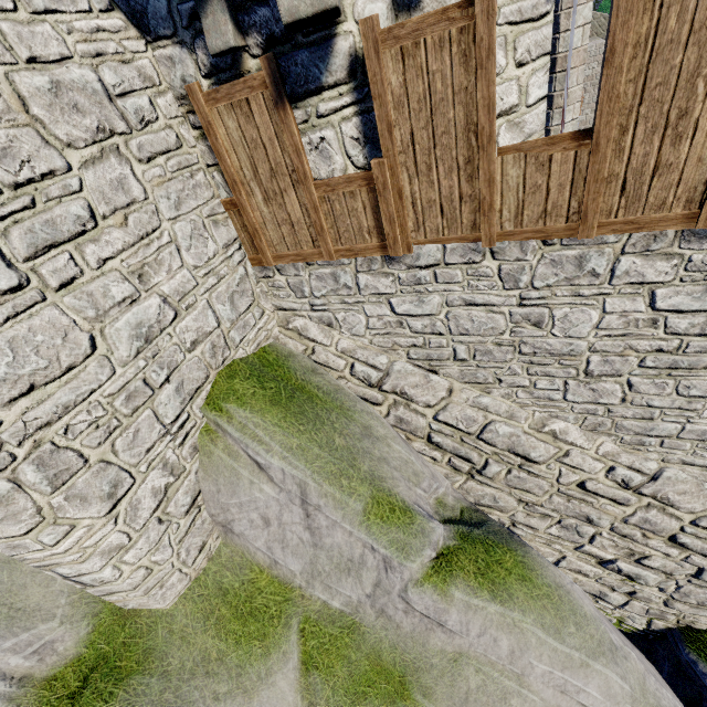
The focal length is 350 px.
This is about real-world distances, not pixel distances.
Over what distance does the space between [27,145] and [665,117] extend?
5.21m

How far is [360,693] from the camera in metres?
4.52

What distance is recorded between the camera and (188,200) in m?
4.30

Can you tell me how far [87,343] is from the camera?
10.9 ft

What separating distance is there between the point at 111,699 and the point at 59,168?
5.41 m

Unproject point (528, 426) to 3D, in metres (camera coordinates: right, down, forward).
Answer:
(2.82, 1.18, 5.69)

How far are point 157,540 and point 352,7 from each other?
229 inches

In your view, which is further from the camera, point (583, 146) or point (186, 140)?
point (186, 140)

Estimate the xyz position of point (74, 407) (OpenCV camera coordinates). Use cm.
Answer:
(-255, 49, 323)

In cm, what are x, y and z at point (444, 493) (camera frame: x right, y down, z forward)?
(153, 234, 593)

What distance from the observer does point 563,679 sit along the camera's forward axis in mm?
4711

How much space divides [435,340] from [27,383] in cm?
459

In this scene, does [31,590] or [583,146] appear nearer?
[583,146]

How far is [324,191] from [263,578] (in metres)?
5.19

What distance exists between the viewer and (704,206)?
125 inches

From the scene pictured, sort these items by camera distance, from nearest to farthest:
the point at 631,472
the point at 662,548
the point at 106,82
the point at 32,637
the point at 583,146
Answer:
the point at 583,146
the point at 106,82
the point at 32,637
the point at 631,472
the point at 662,548

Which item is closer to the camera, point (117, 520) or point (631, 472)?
point (117, 520)

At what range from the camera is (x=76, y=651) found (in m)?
4.12

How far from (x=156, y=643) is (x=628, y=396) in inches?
268

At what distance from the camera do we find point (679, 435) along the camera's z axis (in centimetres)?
502

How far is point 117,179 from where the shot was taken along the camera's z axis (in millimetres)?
3527

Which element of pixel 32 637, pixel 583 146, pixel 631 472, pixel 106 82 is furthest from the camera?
pixel 631 472

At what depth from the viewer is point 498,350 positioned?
503cm
